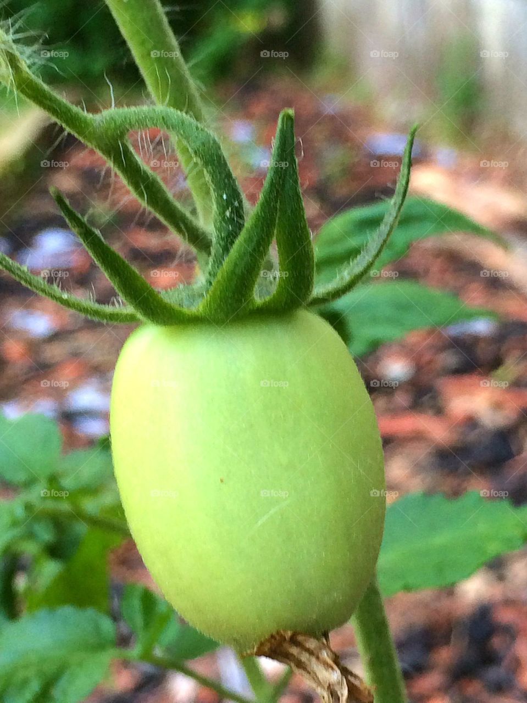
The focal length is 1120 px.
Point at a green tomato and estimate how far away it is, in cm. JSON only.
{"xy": [251, 474], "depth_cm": 14.9}
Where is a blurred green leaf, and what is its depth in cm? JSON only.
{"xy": [400, 241], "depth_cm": 21.0}
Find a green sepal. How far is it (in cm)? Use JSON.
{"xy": [252, 238], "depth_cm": 15.0}
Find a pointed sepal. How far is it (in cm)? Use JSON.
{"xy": [374, 240], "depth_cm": 16.8}
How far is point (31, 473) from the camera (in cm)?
23.6
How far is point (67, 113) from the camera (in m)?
0.155
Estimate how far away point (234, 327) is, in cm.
15.8
